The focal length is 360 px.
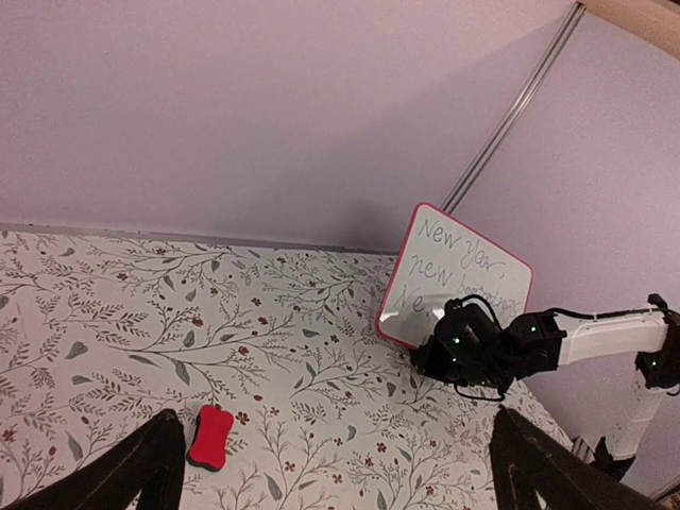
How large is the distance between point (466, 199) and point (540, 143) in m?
0.27

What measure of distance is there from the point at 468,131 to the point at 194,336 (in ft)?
2.58

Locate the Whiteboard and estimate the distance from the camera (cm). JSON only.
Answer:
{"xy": [457, 266], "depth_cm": 67.9}

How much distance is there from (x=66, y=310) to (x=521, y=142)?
3.502ft

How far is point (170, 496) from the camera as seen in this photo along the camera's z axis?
0.256 ft

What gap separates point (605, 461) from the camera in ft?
1.55

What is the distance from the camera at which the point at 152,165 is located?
0.49 metres

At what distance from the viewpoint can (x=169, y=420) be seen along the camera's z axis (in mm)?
86

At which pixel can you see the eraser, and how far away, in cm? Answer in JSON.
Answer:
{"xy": [210, 436], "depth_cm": 32.6}

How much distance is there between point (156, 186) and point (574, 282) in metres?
0.94

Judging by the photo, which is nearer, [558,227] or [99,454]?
[99,454]

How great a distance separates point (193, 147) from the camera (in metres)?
0.51

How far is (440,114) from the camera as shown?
0.76 meters

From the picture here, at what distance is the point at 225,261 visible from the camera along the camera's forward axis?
60.2 centimetres

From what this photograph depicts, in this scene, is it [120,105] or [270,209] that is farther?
[270,209]

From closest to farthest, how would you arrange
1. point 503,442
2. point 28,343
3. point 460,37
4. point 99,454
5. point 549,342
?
point 503,442 < point 99,454 < point 28,343 < point 549,342 < point 460,37

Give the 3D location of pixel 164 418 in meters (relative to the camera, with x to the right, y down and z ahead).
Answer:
(-0.047, 0.046, 0.084)

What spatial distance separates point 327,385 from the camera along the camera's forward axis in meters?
0.50

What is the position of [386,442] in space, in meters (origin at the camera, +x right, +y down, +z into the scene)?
(0.070, 0.271, 0.458)
